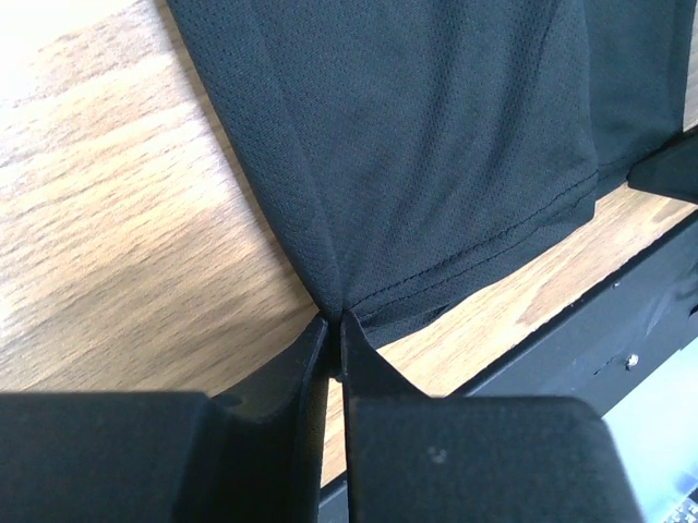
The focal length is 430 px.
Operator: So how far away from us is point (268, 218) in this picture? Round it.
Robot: 12 centimeters or so.
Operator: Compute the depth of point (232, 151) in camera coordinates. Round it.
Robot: Maybe 11 centimeters.
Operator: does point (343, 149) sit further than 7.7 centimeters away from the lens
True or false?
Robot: True
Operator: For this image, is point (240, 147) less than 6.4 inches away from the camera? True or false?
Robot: True
